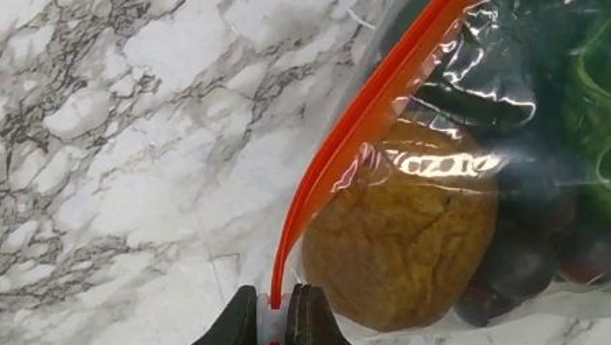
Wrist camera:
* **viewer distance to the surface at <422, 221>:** 155 millimetres
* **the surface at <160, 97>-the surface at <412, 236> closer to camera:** the surface at <412, 236>
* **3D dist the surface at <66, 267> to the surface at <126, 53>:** 122 millimetres
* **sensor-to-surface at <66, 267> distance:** 322 millimetres
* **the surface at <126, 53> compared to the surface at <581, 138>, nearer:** the surface at <581, 138>
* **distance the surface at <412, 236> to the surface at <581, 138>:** 52 millimetres
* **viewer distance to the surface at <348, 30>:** 318 millimetres
